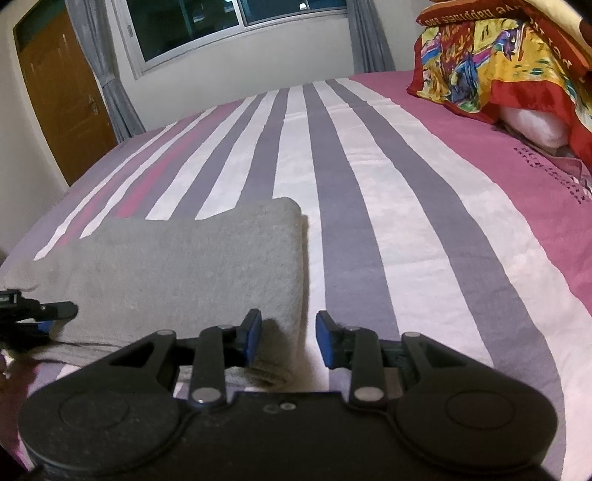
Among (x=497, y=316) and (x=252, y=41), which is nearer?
(x=497, y=316)

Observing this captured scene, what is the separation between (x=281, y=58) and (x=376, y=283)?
1.901 metres

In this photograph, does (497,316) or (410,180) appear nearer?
(497,316)

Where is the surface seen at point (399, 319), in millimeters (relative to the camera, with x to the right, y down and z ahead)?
(69, 42, 161)

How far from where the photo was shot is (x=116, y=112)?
1513 mm

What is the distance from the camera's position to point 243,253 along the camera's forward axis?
0.671ft

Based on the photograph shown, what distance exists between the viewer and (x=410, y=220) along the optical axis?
227 millimetres

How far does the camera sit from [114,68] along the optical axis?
4.421ft

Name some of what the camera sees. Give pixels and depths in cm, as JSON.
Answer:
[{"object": "grey pants", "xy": [192, 266], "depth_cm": 20.9}, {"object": "striped bed", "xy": [426, 222], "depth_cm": 22.0}]

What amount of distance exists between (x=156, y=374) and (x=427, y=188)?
284mm

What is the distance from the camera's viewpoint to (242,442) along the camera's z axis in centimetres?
4.3

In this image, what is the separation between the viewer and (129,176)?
1.889ft

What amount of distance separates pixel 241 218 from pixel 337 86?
0.825m

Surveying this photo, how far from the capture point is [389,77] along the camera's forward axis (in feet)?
2.830

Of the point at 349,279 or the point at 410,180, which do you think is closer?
the point at 349,279

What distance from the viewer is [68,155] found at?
5.757 ft

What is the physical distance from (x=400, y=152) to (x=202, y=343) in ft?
1.134

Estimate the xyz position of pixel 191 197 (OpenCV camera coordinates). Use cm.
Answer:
(-13.7, -7.9, 36.3)
